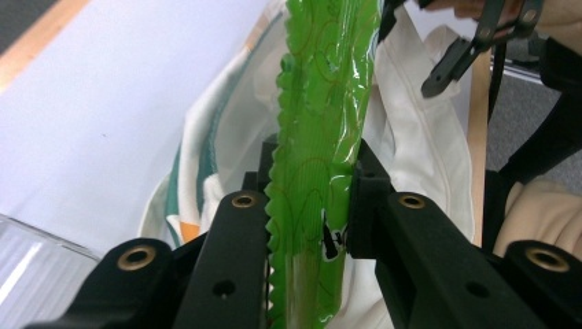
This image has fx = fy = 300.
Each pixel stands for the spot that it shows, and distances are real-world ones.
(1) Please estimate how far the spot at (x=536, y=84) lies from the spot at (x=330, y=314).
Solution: The distance from the spot at (x=536, y=84) to the spot at (x=330, y=314) is 1.440 m.
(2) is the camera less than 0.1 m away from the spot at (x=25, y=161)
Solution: no
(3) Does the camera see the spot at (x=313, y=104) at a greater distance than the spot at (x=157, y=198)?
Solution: no
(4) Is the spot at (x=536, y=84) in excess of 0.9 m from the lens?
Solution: yes
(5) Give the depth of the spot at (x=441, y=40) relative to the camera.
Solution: From the viewpoint of this photo, the spot at (x=441, y=40) is 0.303 m away.
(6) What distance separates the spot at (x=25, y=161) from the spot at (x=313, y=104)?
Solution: The spot at (x=313, y=104) lies at a distance from the spot at (x=25, y=161) of about 0.344 m.
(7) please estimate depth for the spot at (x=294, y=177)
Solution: The spot at (x=294, y=177) sits 0.075 m from the camera.
